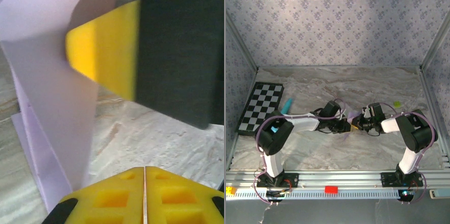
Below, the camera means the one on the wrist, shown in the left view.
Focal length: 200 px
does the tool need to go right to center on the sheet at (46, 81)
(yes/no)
no
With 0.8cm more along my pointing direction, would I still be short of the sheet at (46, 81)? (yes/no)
yes
